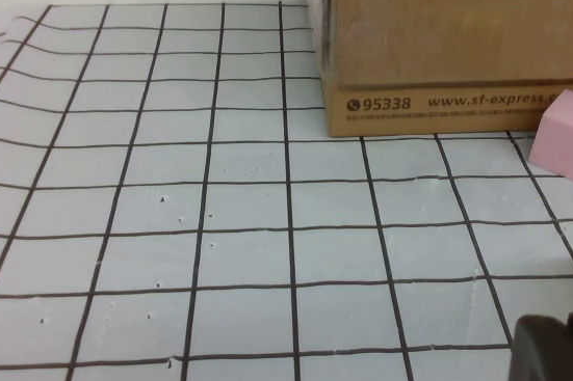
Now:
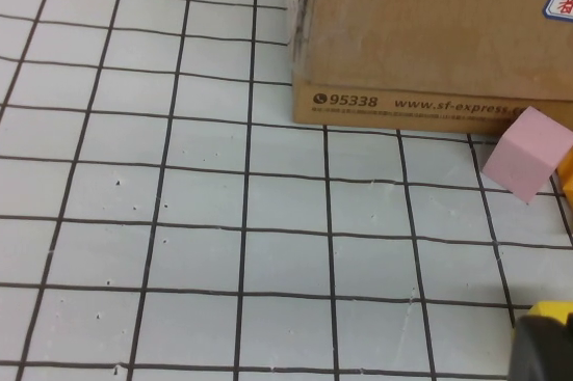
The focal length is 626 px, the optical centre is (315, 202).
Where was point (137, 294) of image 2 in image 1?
[188, 293]
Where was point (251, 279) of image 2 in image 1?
[302, 272]
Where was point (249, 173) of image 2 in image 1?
[290, 182]
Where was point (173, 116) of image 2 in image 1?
[211, 142]
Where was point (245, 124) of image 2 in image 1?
[283, 142]
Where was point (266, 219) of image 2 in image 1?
[312, 219]
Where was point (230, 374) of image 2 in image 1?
[290, 359]
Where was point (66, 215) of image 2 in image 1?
[112, 231]
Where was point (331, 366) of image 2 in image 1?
[398, 345]
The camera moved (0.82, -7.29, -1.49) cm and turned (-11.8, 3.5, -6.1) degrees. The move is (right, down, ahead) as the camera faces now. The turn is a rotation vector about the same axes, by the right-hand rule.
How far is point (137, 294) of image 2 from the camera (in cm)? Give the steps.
Same point in image 1: (188, 293)
Lens distortion: small
Without the rotation = (188, 293) rotated by (11.8, -3.5, 6.1) degrees = (146, 148)
Shift in y = 148 - 294 = -146 px
Pixels from centre = 148 - 202 = -54 px
Depth = (focal length * move down - pixels from centre * move ahead) / shift = (626 * (-7.29) - (-54) * (-1.49)) / (-146) = (-4563.54 - 80.46) / (-146) = -4644 / (-146) = 31.8 cm
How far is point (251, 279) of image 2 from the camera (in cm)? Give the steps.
Same point in image 1: (302, 272)
Lens distortion: small
Without the rotation = (302, 272) rotated by (11.8, -3.5, 6.1) degrees = (263, 139)
Shift in y = 139 - 279 = -140 px
Pixels from centre = 139 - 202 = -63 px
Depth = (focal length * move down - pixels from centre * move ahead) / shift = (626 * (-7.29) - (-63) * (-1.49)) / (-140) = (-4563.54 - 93.87) / (-140) = -4657.41 / (-140) = 33.3 cm
